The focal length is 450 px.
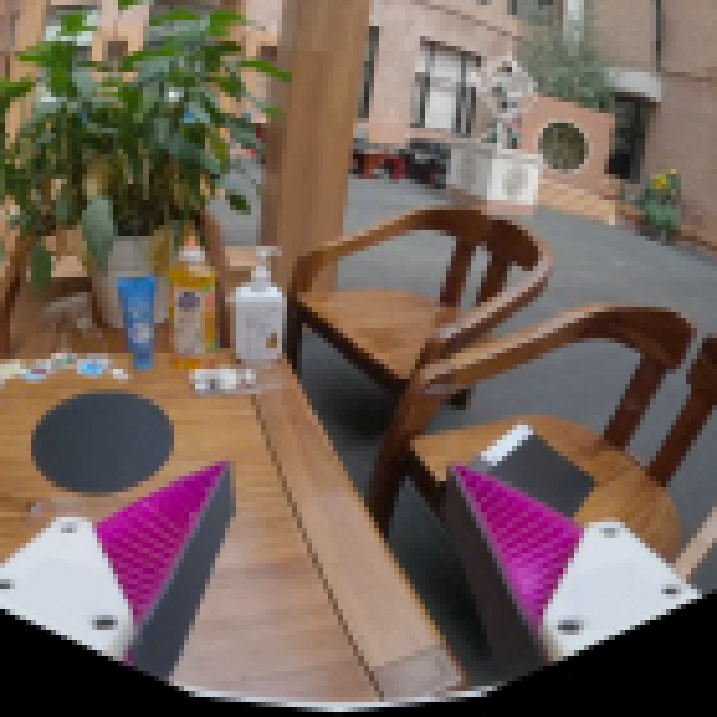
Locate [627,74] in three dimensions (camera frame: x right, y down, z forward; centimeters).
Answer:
(562.5, -551.8, 643.8)

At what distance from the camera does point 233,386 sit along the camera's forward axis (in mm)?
679

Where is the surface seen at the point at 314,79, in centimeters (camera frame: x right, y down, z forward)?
(-16.0, -106.1, 147.1)

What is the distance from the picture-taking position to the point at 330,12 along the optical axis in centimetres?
133.8

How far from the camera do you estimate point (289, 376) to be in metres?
0.75

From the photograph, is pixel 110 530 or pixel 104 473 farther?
pixel 104 473

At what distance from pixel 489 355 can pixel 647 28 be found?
972.3 centimetres

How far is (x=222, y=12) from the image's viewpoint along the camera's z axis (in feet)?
2.47

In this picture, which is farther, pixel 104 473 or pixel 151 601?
pixel 104 473

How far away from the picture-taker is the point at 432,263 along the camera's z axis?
338.7 centimetres

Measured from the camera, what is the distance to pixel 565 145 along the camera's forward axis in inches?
277.43

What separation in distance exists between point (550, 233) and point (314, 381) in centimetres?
430.3

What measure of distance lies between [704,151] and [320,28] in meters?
8.30

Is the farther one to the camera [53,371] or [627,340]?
[627,340]

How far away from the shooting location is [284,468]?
0.56 m

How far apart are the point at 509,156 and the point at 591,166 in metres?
3.55

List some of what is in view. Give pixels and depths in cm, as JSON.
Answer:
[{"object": "potted plant", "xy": [115, 120], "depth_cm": 85.2}, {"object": "curved wooden armchairs", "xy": [458, 289], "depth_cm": 160.2}, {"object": "wooden counter", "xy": [279, 581], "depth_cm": 41.7}]

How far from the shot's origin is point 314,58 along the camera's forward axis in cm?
142.6
